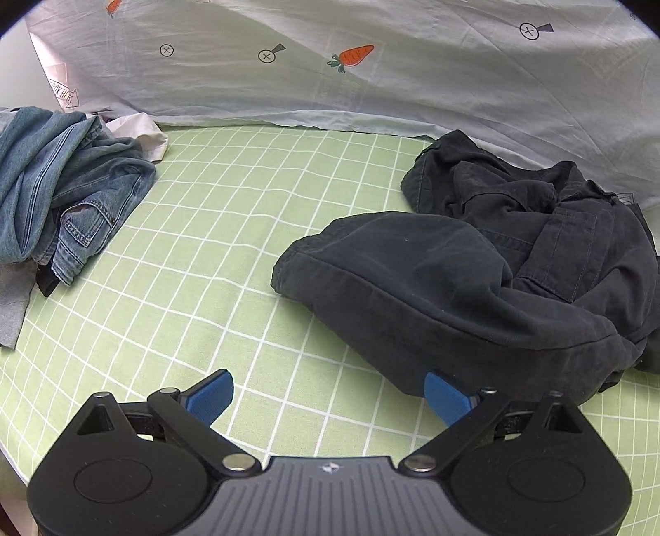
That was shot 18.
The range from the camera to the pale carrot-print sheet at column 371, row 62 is 35.3 centimetres.
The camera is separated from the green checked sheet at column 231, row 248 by 32.8 centimetres.
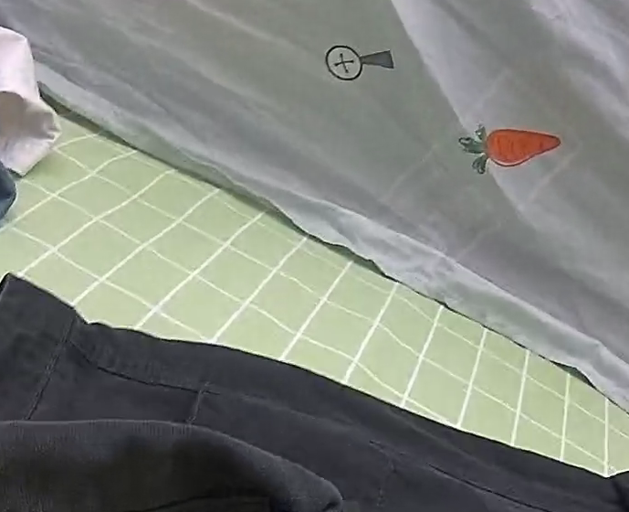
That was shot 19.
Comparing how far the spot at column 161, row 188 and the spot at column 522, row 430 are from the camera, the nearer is the spot at column 522, row 430.
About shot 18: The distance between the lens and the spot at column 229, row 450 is 6.4 centimetres.
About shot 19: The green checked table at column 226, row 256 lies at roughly 45.3 centimetres from the camera.
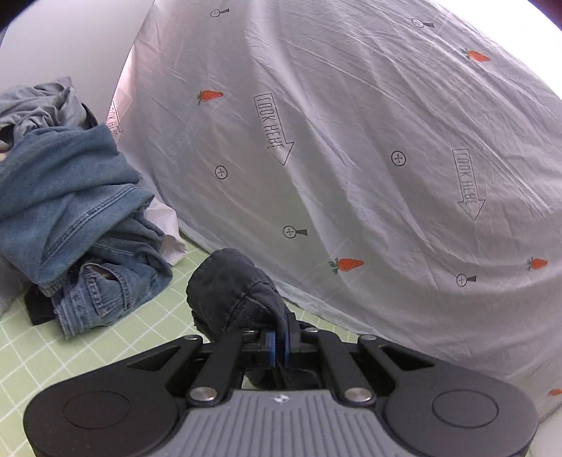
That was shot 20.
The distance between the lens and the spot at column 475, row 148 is 37.7 centimetres.
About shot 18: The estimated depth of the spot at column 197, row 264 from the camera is 31.8 centimetres.
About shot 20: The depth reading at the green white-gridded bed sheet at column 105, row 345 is 27.2 centimetres.
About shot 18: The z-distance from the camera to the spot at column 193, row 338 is 27.8 centimetres.
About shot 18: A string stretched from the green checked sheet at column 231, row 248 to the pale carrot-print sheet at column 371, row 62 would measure 34.1 centimetres.
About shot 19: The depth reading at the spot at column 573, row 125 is 46.2 centimetres.
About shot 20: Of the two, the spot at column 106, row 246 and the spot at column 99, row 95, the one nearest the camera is the spot at column 106, row 246.
